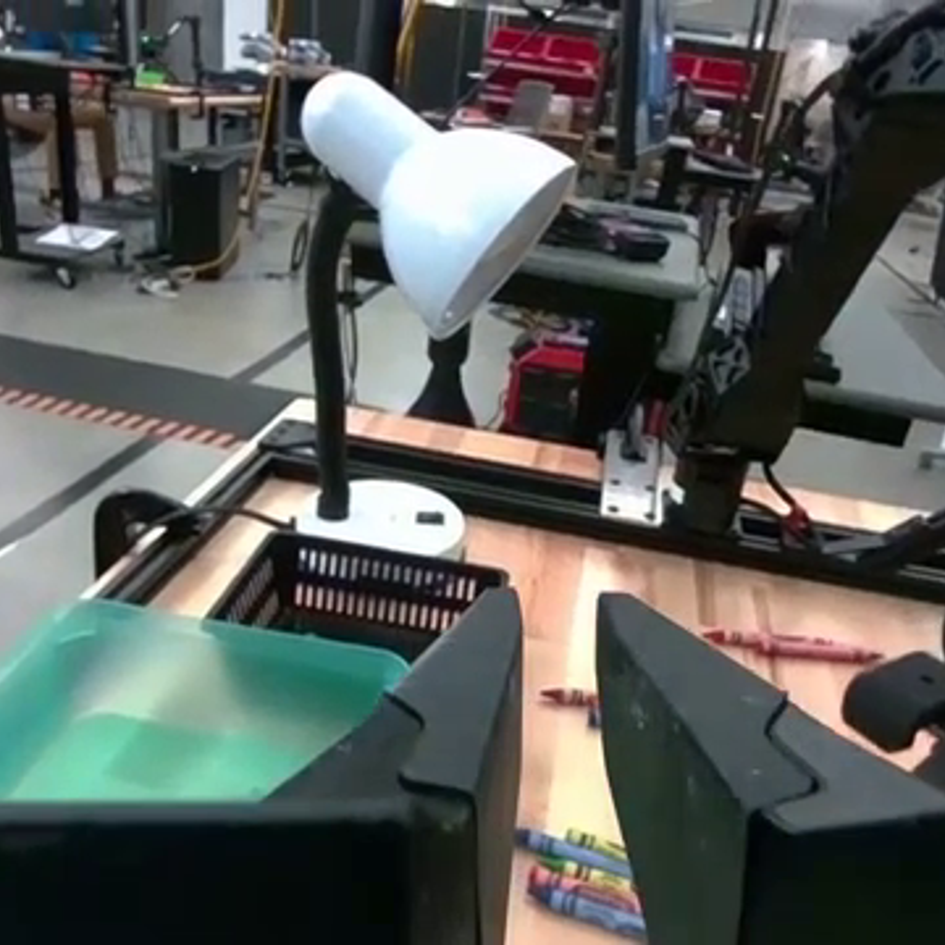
Measured in the wrist cam image, the white lamp located at (468, 185)'s vertical distance from the end effector's aim line is 4.9 cm up.
The lateral move that lines the hand up with the white lamp located at (468, 185) is 2.1 cm to the left.
Only counting the approach direction, the white lamp located at (468, 185) is forward of the fingertip plane by 38.9 cm.
